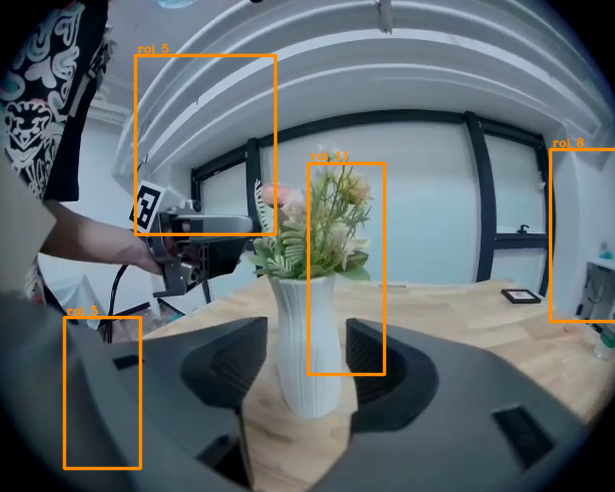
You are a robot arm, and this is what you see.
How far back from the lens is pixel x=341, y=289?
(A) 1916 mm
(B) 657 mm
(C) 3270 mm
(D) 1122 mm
(B) 657 mm

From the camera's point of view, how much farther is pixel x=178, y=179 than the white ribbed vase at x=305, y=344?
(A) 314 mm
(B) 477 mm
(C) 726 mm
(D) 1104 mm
(D) 1104 mm

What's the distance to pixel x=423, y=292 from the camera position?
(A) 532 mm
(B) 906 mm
(A) 532 mm

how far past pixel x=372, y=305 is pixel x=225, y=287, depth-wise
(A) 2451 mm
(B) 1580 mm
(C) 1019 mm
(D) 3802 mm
(C) 1019 mm

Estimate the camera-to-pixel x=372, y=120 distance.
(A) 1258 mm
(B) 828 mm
(B) 828 mm

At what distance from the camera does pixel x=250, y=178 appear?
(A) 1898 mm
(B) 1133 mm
(B) 1133 mm

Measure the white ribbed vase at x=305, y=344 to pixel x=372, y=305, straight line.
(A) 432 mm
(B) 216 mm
(A) 432 mm

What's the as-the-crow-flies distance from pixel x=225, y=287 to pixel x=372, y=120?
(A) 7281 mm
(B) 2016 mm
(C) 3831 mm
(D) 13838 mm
(B) 2016 mm

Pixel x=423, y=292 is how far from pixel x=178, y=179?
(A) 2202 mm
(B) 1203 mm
(A) 2202 mm

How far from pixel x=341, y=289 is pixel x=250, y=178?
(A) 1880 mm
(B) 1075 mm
(B) 1075 mm

